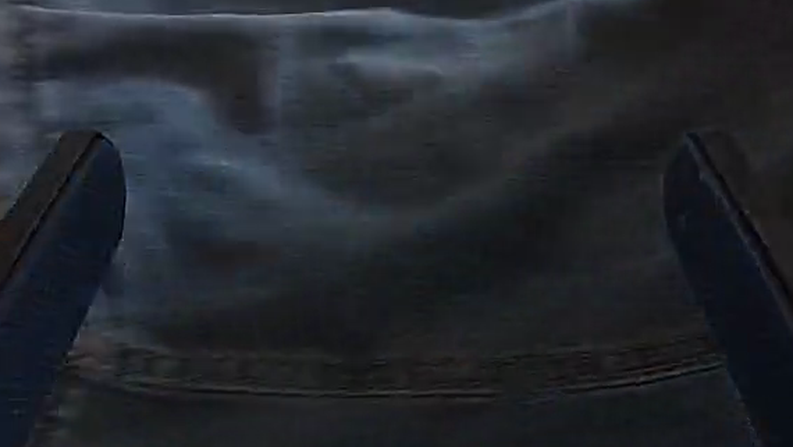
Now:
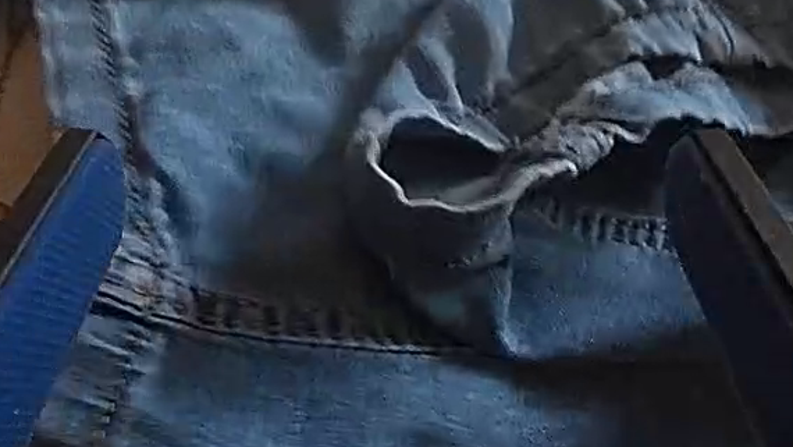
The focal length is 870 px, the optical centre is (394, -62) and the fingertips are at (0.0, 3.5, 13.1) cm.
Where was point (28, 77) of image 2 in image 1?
out of view
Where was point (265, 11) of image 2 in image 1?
[186, 84]
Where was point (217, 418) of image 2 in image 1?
out of view
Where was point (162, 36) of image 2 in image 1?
[87, 111]
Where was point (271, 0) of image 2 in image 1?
[193, 73]
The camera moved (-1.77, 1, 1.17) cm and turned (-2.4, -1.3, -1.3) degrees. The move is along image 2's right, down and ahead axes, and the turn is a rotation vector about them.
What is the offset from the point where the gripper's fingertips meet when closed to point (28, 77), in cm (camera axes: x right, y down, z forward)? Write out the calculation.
In image 1: out of view, so can't triangulate
Depth by eye ≈ 19.2 cm
Right of the camera ≈ -8.7 cm
Down from the camera ≈ 3.3 cm
Offset = (right, down, depth) − fingertips = (-8.7, 3.3, 19.2) − (0.0, 3.5, 13.1) = (-8.7, -0.2, 6.1) cm
Between the fingers? no
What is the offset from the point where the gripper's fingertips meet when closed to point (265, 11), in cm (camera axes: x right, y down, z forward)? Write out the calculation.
In image 1: (186, 84)
Lens distortion: too large to triangulate
Depth by eye ≈ 19.1 cm
Right of the camera = (x − centre x) × depth ÷ focal length = (265 − 394) × 19.1 ÷ 870 = -2.8 cm
Down from the camera = (y − centre y) × depth ÷ focal length = (11 − (-62)) × 19.1 ÷ 870 = 1.6 cm
Offset = (right, down, depth) − fingertips = (-2.8, 1.6, 19.1) − (0.0, 3.5, 13.1) = (-2.8, -1.9, 6.0) cm
Between the fingers? no
